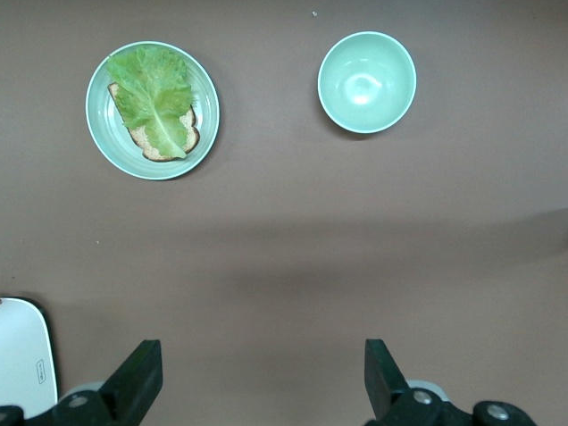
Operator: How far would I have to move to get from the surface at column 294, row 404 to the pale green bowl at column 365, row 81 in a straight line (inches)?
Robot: 21.7
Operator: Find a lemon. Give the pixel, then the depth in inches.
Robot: No lemon in view
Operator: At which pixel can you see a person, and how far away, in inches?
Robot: No person visible
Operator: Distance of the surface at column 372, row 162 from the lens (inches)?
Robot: 21.4
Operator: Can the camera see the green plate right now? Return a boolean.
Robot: True
